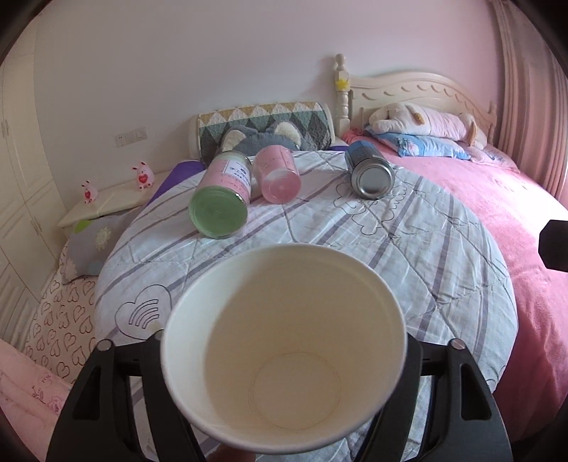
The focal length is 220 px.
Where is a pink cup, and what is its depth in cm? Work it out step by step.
Position in the image: (275, 170)
Endpoints: (256, 181), (296, 168)
Apparent size = sqrt((296 - 256)**2 + (181 - 168)**2) = 42 px
Actual size ~ 5.4 cm
Distance = focal length * actual size / apparent size = 220 * 5.4 / 42 = 28.3 cm
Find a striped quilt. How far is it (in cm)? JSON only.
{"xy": [442, 265], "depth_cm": 17.5}
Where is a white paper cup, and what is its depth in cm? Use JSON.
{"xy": [284, 345], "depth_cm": 10.0}
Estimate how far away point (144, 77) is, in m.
0.847
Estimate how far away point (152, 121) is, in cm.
102.5
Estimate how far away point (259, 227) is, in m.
0.252
